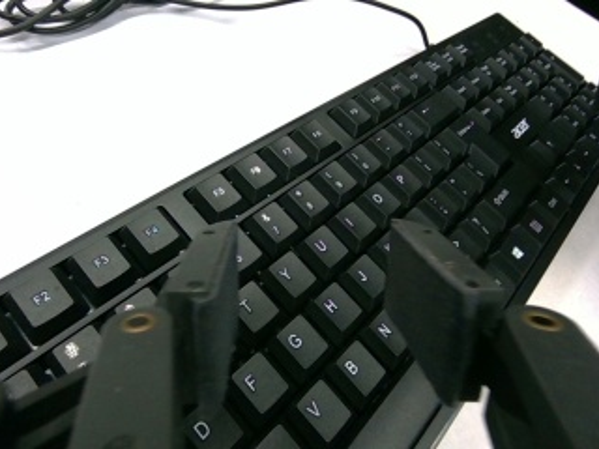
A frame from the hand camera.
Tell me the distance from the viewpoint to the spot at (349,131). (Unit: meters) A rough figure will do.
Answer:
0.20 m
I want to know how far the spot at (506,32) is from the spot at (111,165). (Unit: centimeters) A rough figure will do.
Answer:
29 cm
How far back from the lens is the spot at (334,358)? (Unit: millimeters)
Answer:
137 mm
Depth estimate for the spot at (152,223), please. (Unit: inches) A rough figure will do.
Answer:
5 in
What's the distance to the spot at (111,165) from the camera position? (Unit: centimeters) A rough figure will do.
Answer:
17 cm
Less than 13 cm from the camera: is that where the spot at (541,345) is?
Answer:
yes
